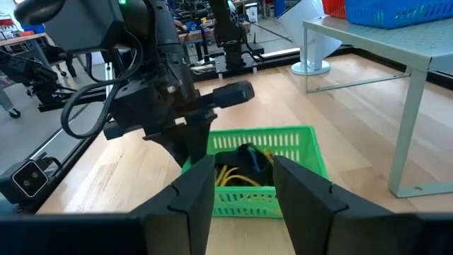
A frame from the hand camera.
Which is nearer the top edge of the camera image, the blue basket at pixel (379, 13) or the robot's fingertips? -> the blue basket at pixel (379, 13)
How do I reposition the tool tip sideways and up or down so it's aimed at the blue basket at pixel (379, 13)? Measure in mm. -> 175 mm right / 87 mm up
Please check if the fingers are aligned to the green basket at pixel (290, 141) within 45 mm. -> nope
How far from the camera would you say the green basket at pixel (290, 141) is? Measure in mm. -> 304 mm
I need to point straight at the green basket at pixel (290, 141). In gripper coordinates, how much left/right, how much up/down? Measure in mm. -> 75 mm right / 69 mm down
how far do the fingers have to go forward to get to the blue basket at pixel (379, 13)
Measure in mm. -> 210 mm
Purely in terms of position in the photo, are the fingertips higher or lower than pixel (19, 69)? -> lower
